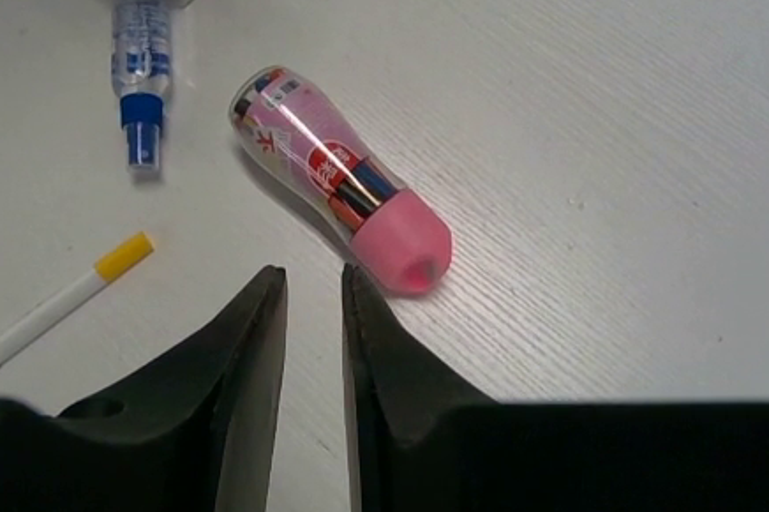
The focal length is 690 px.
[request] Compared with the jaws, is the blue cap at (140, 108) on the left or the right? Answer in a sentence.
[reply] For alignment with the blue cap at (140, 108), the direction of travel is left.
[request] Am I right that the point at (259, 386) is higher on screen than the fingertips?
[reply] No.
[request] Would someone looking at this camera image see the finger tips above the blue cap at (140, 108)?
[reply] No.
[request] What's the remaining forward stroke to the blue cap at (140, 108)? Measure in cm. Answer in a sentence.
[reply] Moving straight along its axis, the tool tip reaches the level of the blue cap at (140, 108) after 19.2 centimetres.
